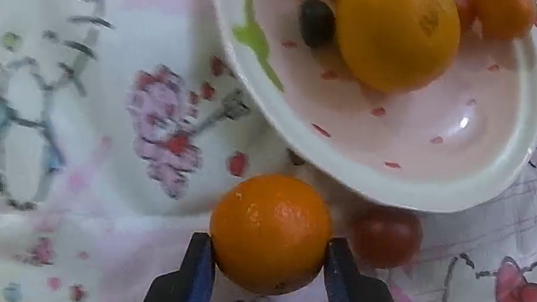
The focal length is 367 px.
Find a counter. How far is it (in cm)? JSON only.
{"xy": [28, 70], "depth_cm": 12.5}
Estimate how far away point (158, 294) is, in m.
0.088
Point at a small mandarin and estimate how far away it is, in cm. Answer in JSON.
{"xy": [271, 232], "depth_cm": 10.8}
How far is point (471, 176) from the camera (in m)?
0.160
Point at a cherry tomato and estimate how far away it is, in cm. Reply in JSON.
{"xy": [386, 236], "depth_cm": 14.7}
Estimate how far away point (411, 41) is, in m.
0.135
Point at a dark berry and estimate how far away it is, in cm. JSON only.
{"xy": [316, 23], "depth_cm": 16.5}
